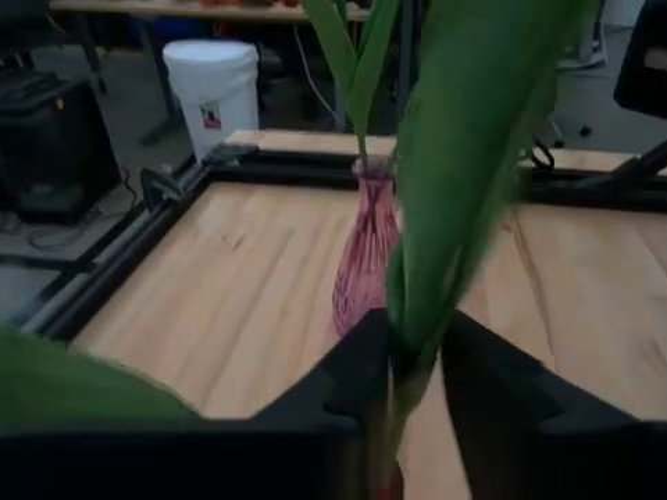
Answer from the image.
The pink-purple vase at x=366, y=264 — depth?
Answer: approx. 34.0 cm
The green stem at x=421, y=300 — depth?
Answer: approx. 9.2 cm
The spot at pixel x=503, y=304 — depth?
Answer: approx. 39.8 cm
